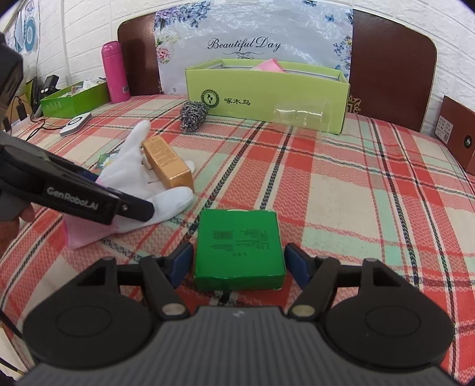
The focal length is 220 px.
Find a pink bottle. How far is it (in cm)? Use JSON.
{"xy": [116, 71], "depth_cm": 49.9}
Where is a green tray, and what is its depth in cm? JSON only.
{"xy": [74, 99], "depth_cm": 44.6}
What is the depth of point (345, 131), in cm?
33.9
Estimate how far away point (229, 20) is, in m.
0.39
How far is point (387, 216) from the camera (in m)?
0.20
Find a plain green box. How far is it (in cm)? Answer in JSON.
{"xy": [238, 246], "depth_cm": 13.4}
